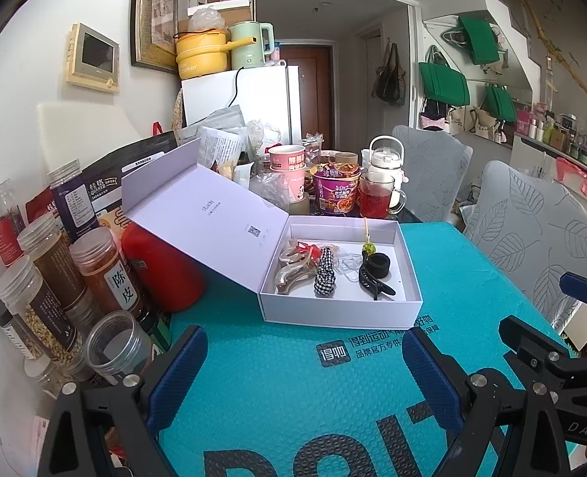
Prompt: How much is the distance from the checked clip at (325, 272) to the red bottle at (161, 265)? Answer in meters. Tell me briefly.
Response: Just about 0.258 m.

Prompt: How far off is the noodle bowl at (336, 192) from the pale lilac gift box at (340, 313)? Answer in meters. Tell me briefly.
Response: Estimated: 0.361 m.

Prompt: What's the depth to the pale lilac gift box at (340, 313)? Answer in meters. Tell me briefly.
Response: 0.318 m.

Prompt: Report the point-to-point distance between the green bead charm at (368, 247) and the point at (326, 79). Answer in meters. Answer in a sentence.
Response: I get 3.921 m.

